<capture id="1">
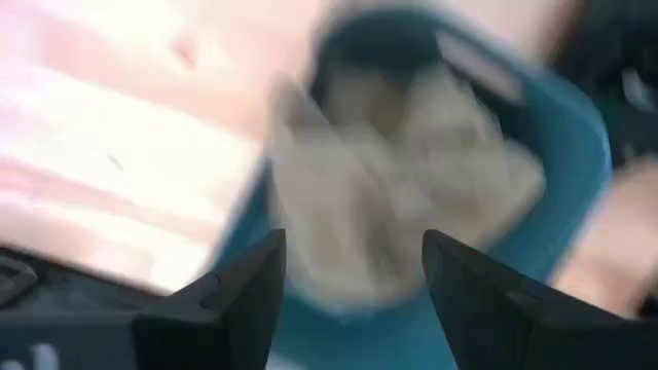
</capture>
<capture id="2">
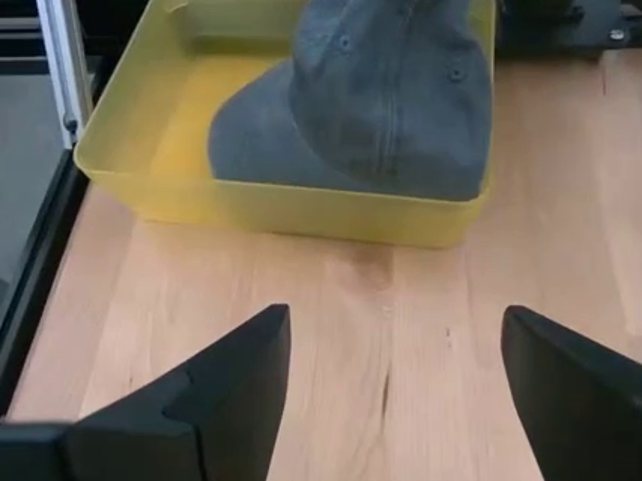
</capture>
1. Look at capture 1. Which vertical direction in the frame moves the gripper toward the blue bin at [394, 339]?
down
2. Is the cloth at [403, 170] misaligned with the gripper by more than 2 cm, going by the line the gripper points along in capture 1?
Yes.
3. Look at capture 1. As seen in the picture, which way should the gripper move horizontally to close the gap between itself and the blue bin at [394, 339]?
right
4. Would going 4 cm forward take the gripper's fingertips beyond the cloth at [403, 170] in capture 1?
No.
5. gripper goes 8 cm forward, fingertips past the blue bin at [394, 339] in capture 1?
No.
